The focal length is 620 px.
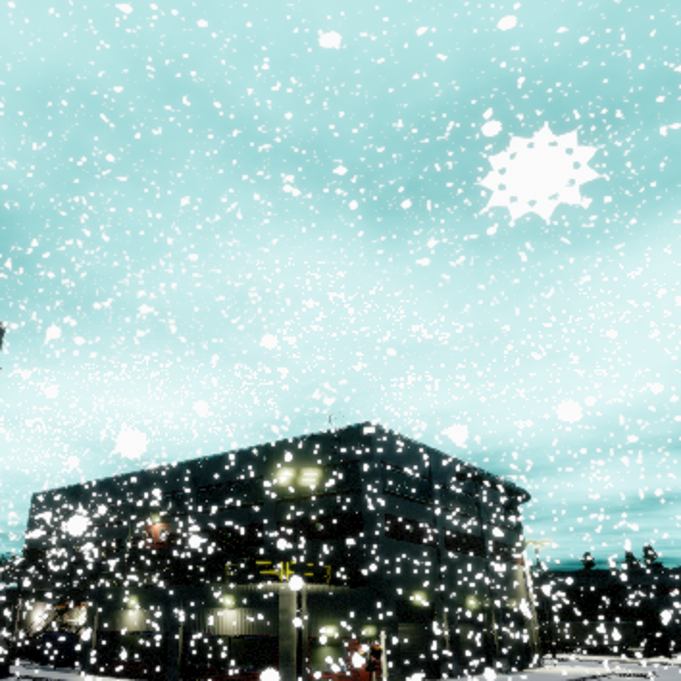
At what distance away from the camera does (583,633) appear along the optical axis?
8200 cm

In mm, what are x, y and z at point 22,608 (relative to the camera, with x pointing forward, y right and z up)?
(55324, -30753, -25784)

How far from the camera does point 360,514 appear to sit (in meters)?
38.6

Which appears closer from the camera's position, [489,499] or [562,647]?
[489,499]

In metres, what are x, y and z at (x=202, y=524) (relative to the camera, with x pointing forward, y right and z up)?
(45.72, -10.73, -13.98)

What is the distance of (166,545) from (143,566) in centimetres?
308

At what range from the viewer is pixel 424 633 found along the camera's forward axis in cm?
3978

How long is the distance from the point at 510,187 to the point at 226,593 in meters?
34.8

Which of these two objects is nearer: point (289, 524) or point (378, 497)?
point (378, 497)

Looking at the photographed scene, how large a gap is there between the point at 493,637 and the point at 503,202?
171 ft

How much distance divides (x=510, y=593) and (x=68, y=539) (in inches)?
1540

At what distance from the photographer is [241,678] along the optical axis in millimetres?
30012

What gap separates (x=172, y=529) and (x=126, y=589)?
10.7 meters

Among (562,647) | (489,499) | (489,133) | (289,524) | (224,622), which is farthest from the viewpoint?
(562,647)

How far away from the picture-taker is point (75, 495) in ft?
183

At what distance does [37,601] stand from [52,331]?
58.1 metres

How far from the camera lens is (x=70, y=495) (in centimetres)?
5677

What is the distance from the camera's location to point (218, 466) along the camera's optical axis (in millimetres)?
46757

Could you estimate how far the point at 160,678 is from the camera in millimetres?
32857

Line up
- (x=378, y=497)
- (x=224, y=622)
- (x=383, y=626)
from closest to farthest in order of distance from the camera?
(x=224, y=622), (x=383, y=626), (x=378, y=497)

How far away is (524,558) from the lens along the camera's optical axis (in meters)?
55.9

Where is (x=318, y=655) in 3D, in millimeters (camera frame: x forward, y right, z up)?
(30463, -1322, -15544)
